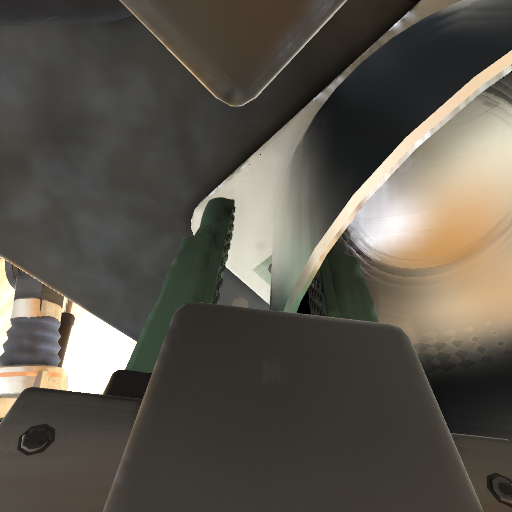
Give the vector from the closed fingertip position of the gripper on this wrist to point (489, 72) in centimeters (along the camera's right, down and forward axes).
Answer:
(3.2, -1.5, -10.5)

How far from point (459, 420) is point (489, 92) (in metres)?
0.169

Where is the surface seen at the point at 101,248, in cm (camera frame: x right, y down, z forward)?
(-10.6, -0.5, 26.7)

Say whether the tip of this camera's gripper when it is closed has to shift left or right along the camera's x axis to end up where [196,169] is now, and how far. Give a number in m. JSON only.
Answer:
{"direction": "left", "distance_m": 0.042}

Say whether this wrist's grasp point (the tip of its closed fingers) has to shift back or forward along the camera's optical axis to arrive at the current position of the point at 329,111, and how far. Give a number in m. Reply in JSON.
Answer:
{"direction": "back", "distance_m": 0.033}

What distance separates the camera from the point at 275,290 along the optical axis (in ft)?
0.359

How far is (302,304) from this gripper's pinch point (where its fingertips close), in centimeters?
6.0

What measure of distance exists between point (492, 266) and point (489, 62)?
0.211 metres

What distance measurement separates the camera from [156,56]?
207 millimetres

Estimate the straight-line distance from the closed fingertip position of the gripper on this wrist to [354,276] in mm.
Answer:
58

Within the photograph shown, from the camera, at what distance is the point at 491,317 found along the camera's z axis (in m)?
0.238

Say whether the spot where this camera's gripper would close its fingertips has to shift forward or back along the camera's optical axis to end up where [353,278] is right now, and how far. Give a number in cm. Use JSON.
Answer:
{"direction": "back", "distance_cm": 4.9}

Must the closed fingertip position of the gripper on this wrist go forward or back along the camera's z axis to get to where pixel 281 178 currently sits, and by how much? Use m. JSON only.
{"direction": "forward", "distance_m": 0.056}

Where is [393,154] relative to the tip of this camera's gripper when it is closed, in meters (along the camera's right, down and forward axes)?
(0.019, -0.003, -0.098)

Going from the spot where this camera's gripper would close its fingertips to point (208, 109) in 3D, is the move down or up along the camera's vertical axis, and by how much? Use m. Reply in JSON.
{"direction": "up", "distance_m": 0.068}

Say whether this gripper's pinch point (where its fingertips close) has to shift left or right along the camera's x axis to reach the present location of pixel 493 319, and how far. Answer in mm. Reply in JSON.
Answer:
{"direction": "right", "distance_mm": 139}

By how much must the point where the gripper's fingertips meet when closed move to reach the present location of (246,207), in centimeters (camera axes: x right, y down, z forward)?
(-1.2, -1.4, 6.5)

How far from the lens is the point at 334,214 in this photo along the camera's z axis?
79 millimetres

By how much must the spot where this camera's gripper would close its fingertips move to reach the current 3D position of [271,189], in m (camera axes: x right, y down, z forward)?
(0.003, -0.024, 0.059)
